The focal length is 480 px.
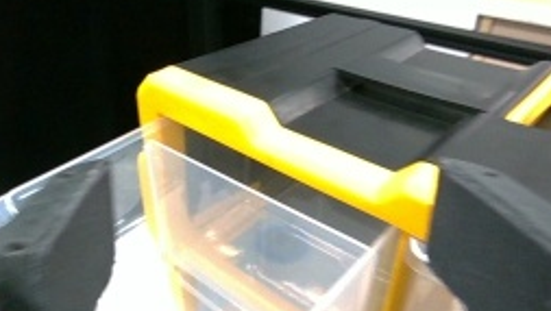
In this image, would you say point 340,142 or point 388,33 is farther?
point 388,33

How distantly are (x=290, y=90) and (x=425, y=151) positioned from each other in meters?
0.061

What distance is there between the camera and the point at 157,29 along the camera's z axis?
56.12 inches

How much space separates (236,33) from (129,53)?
325mm

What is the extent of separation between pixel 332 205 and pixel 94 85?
1294 millimetres

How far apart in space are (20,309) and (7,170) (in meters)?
1.347

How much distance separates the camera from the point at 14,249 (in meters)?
0.062

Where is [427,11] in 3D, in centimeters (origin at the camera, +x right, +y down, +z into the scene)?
(40.8, -38.9, 132.0)

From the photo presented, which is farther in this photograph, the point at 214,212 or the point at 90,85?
the point at 90,85

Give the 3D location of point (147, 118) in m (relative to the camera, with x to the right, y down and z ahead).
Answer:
(-0.063, -0.018, 0.226)

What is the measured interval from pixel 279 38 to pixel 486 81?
10.6cm

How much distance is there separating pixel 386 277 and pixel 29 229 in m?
0.134

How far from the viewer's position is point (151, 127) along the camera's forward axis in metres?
0.215

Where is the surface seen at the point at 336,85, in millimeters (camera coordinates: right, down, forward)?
(27, -32, 219)

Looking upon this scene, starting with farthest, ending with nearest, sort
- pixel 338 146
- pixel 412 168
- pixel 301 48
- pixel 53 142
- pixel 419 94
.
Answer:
pixel 53 142 > pixel 301 48 > pixel 419 94 > pixel 338 146 > pixel 412 168

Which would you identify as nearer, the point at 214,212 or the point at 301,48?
the point at 214,212

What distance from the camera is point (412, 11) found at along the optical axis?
134.2 cm

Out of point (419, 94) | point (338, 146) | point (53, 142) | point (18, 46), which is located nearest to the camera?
point (338, 146)

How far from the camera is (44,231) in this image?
0.066 meters

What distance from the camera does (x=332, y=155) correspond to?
0.170 metres

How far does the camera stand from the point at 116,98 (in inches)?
55.53

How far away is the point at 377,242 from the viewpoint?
0.153 meters

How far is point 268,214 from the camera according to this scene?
0.590 ft
